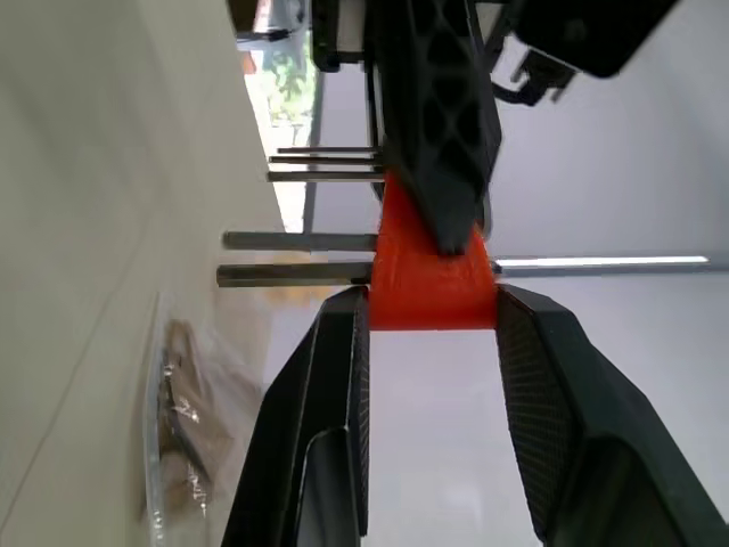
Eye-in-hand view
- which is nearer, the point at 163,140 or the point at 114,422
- The point at 114,422 is nearer the lens.
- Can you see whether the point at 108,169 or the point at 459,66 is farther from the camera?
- Probably the point at 108,169.
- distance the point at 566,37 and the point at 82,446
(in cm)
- Estimated: 33.5 cm.
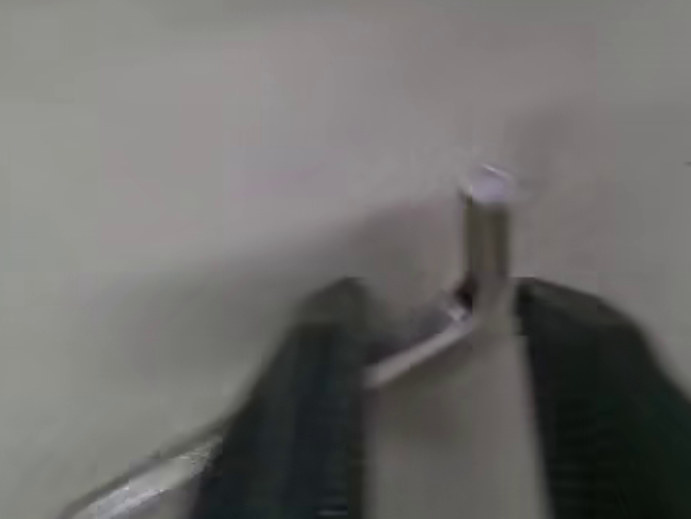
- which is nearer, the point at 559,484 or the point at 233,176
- The point at 559,484 is nearer the lens.
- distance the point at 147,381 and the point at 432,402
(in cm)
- Estimated: 3.7 cm.
